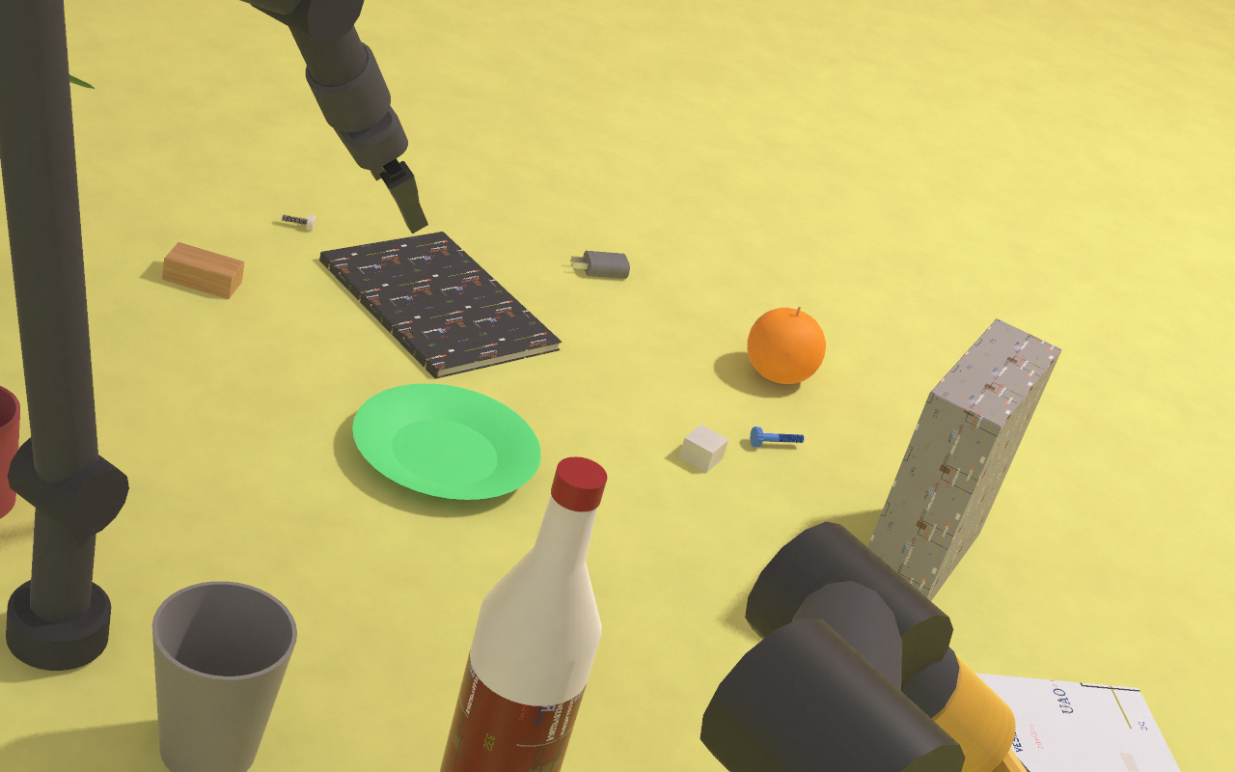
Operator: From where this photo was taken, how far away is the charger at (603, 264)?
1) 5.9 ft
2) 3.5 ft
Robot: 1
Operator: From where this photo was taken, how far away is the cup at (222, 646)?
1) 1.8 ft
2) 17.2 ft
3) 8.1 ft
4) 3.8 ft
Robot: 4
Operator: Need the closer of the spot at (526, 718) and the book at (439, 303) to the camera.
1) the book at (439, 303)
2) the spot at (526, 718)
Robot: 2
